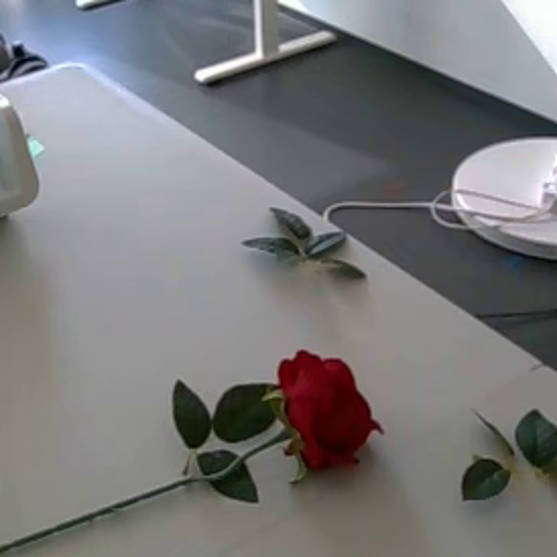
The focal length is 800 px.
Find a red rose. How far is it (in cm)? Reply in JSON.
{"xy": [332, 421], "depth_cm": 56.7}
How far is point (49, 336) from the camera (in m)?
0.75
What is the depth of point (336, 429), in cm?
56.8
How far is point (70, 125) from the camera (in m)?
1.08
